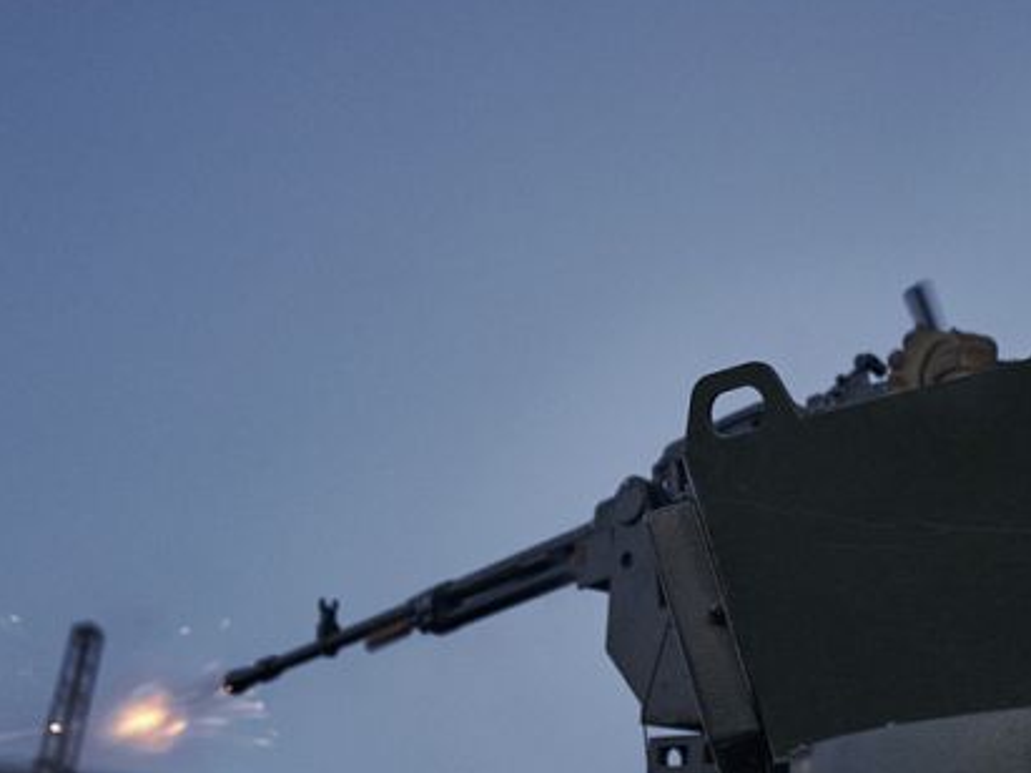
| depth at the machine gun at 630,598 | 2.74 metres |
